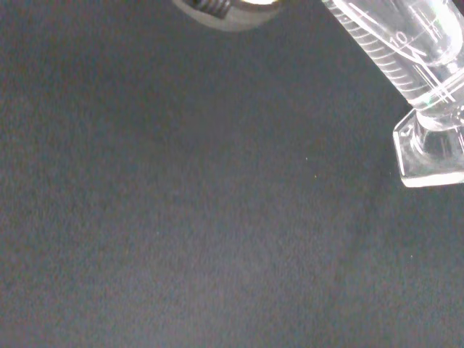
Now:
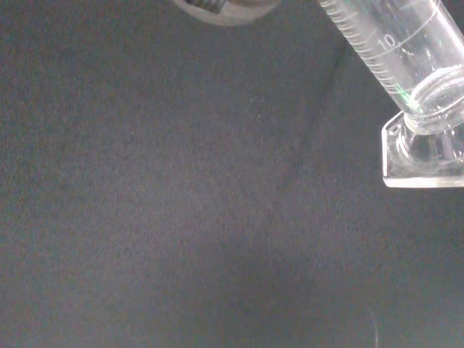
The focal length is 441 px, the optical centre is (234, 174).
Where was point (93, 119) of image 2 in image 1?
[136, 176]
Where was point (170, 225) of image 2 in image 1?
[214, 298]
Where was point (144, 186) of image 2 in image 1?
[187, 251]
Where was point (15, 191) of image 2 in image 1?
[55, 251]
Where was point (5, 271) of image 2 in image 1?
[38, 338]
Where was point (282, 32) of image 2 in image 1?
[340, 85]
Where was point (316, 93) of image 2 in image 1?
[383, 152]
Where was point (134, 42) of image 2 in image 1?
[181, 98]
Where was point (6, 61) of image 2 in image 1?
[56, 117]
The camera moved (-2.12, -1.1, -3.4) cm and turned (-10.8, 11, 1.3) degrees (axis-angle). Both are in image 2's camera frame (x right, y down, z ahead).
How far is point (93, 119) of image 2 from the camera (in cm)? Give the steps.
Match in image 1: (136, 176)
Lens distortion: small
Corrected for the turn = (136, 176) rotated by (10.8, -11, -1.3) degrees = (38, 92)
Parallax in x = 38 - 93 = -55 px
Pixels from centre = 38 - 234 = -196 px
Depth = (focal length * move right - pixels from centre * move ahead) / parallax = (441 * (-2.12) - (-196) * (-3.4)) / (-55) = (-934.92 - 666.4) / (-55) = -1601.32 / (-55) = 29.1 cm
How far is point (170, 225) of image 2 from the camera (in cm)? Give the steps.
Match in image 1: (214, 298)
Lens distortion: small
Corrected for the turn = (214, 298) rotated by (10.8, -11, -1.3) degrees = (131, 215)
Parallax in x = 131 - 170 = -39 px
Pixels from centre = 131 - 234 = -103 px
Depth = (focal length * move right - pixels from centre * move ahead) / parallax = (441 * (-2.12) - (-103) * (-3.4)) / (-39) = (-934.92 - 350.2) / (-39) = -1285.12 / (-39) = 33.0 cm
